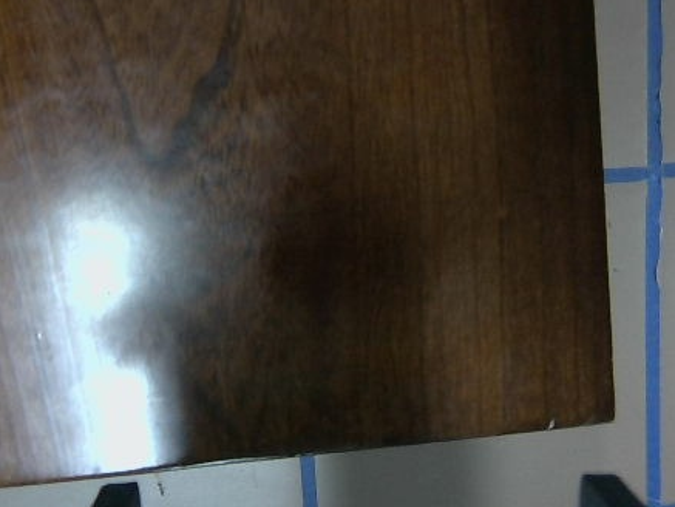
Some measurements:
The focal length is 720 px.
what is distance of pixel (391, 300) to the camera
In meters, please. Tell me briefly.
Somewhere near 0.275 m.
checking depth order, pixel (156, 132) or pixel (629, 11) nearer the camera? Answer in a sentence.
I'd say pixel (156, 132).
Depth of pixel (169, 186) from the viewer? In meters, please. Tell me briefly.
Around 0.262 m.
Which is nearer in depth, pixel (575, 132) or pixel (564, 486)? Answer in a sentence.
That would be pixel (575, 132).
